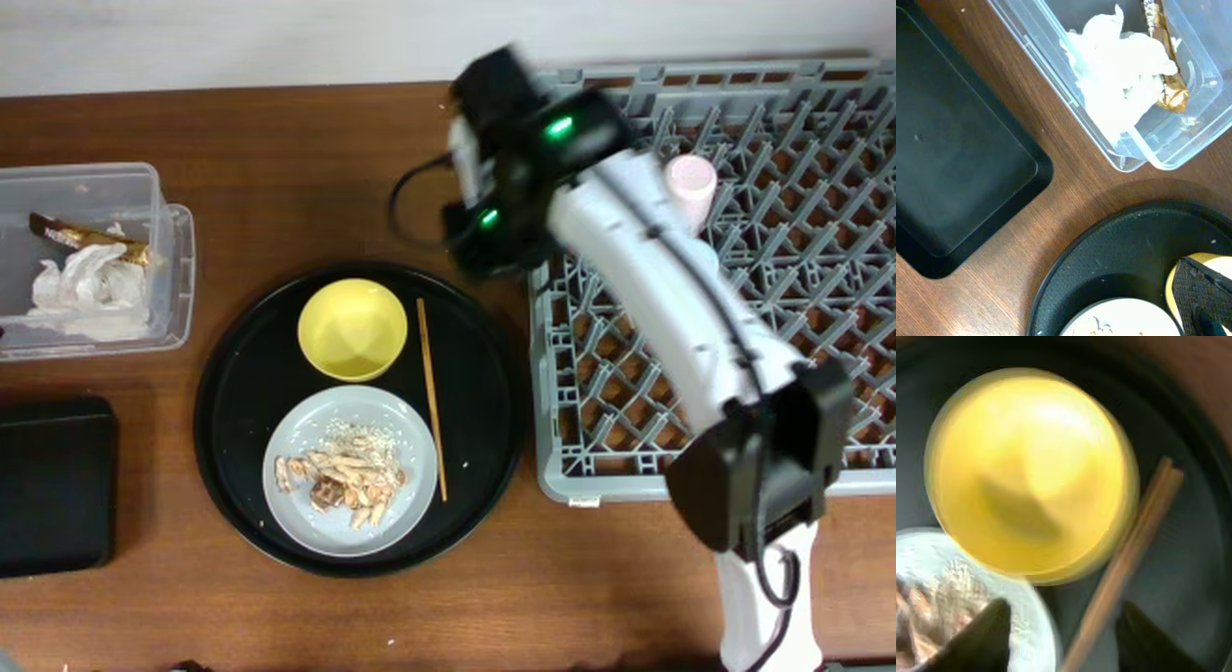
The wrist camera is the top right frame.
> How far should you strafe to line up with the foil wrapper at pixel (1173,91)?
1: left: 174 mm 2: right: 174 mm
2
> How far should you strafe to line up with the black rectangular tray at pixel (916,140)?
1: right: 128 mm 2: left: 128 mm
2
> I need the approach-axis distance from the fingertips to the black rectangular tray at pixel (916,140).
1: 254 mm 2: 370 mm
1
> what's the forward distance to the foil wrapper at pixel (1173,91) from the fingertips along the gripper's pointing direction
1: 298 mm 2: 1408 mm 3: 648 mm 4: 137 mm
1
